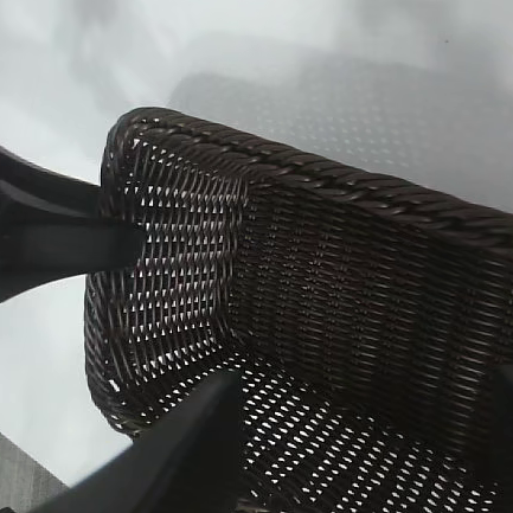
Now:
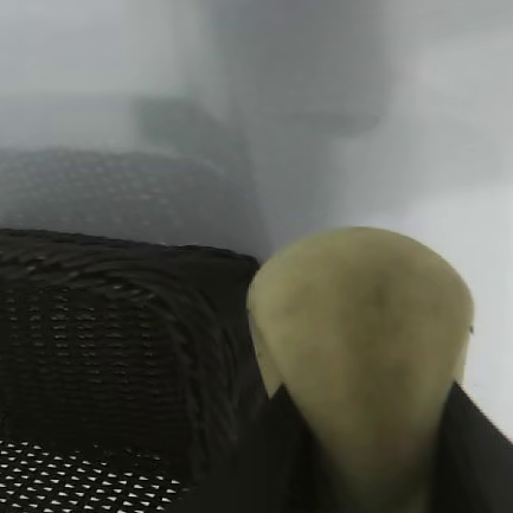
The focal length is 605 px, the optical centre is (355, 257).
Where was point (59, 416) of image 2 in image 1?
[310, 364]
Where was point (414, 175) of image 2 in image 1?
out of view
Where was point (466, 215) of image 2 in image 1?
out of view
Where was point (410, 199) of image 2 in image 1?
out of view
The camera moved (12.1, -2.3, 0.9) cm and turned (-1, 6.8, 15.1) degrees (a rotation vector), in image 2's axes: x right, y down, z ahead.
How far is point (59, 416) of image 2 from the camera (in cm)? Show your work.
In image 1: (310, 364)
Lens distortion: small
With the camera's turn undone = (310, 364) rotated by (1, -6.8, -15.1) degrees = (267, 372)
Disparity in x = 267 − 59 = 208 px
Pixels from centre = 267 − 355 = -88 px
Depth = (focal length × move right − pixels from centre × move ahead) / disparity = (605 × 12.1 − (-88) × 0.9) / 208 = (7320.5 − (-79.2)) / 208 = 7399.7 / 208 = 35.6 cm
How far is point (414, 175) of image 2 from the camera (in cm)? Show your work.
In image 1: out of view, so can't triangulate
Estimated depth ≈ 27.4 cm
